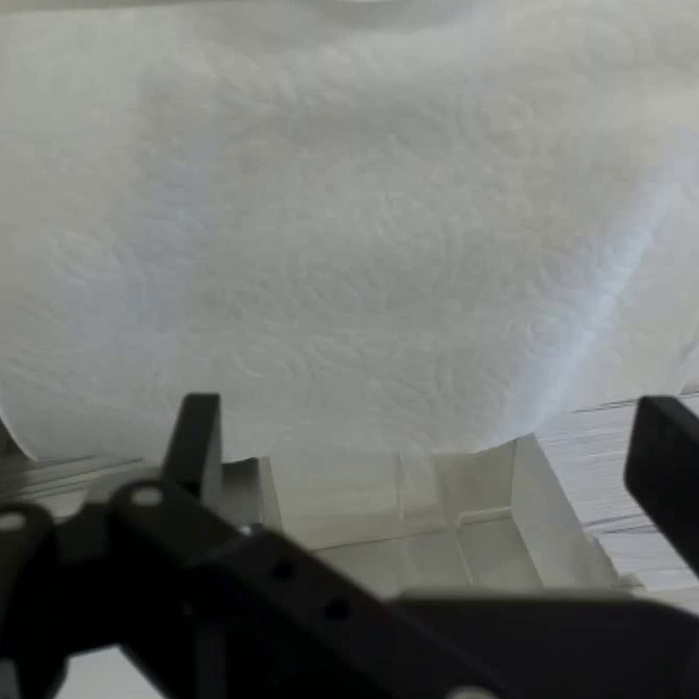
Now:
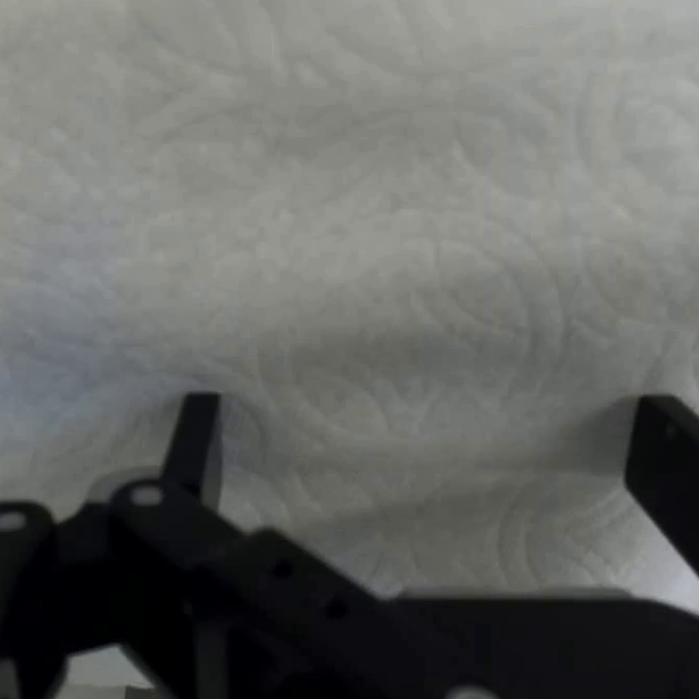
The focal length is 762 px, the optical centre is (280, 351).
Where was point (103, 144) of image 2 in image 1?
[201, 144]
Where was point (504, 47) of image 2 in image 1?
[413, 83]
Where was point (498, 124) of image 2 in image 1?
[414, 123]
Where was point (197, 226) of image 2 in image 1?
[252, 186]
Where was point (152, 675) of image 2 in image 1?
on the gripper
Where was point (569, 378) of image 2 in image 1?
[468, 267]
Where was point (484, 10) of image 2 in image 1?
[401, 66]
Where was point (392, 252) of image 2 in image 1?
[360, 196]
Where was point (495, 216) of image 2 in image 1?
[417, 173]
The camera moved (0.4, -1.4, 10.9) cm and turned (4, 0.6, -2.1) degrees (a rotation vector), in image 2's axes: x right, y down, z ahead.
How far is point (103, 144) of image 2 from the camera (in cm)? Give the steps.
Match in image 1: (201, 144)
Lens distortion: small
With the camera's turn undone = (201, 144) rotated by (-4, -0.6, 2.1) degrees = (201, 197)
Parallax in x = 201 − 103 = 98 px
Pixels from centre = 201 − 280 = -79 px
Depth = (focal length × move right − pixels from centre × move ahead) ÷ parallax = (762 × 0.4 − (-79) × 10.9) ÷ 98 = (304.8 − (-861.1)) ÷ 98 = 1165.9 ÷ 98 = 11.9 cm
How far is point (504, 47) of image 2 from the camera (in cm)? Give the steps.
Match in image 1: (413, 83)
Lens distortion: small
With the camera's turn undone = (413, 83) rotated by (-4, -0.6, 2.1) degrees = (411, 147)
Parallax in y = 147 − 47 = 100 px
Pixels from centre = 147 − 351 = -204 px
Depth = (focal length × move down − pixels from centre × move ahead) ÷ parallax = (762 × (-1.4) − (-204) × 10.9) ÷ 100 = (-1066.8 − (-2223.6)) ÷ 100 = 1156.8 ÷ 100 = 11.6 cm
